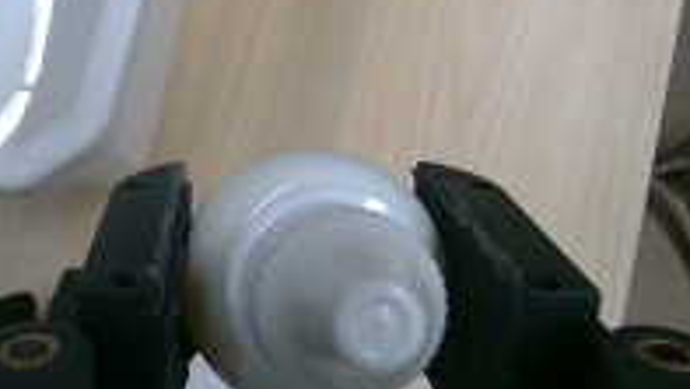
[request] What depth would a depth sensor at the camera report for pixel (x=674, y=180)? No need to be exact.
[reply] 17 inches or so.
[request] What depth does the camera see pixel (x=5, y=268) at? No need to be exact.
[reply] It's roughly 10 inches from the lens.
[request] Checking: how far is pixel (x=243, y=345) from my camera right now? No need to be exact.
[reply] It's 3 inches away.
